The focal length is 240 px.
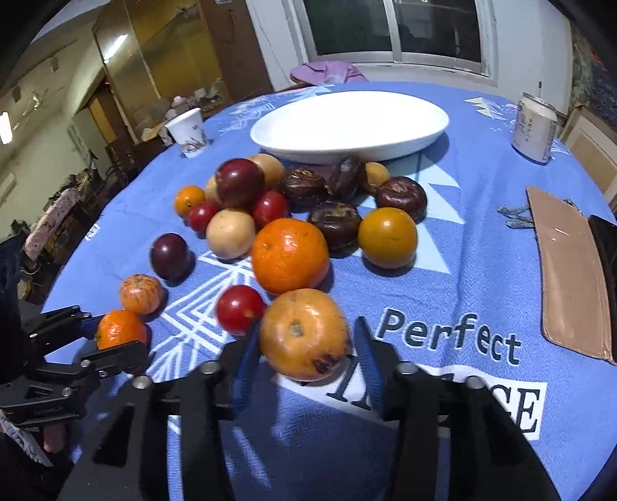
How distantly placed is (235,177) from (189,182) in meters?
0.192

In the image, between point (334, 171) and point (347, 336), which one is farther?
point (334, 171)

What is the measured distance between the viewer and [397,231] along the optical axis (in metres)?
0.128

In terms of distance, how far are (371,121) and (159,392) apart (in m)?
0.369

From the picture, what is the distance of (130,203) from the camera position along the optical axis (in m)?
0.326

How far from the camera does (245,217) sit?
0.576 ft

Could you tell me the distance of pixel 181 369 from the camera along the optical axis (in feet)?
0.410

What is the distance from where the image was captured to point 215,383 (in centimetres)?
7.1

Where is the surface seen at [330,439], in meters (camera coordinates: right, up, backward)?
(0.010, -0.084, -0.090)

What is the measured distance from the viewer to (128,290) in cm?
14.6

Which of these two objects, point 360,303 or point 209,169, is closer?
point 360,303

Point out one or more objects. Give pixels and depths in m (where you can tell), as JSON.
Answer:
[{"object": "can", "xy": [534, 129]}, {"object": "white oval dish", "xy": [349, 123], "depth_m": 0.298}, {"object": "brown blemish", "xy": [323, 363], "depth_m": 0.096}]

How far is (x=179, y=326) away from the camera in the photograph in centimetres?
15.3

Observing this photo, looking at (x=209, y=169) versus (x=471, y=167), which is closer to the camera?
(x=471, y=167)

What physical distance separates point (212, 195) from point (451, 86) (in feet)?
4.649

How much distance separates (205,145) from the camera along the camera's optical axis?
1.265 feet

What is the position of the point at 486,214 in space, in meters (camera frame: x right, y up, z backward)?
(0.143, 0.039, -0.152)

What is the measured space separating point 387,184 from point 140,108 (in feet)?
6.927
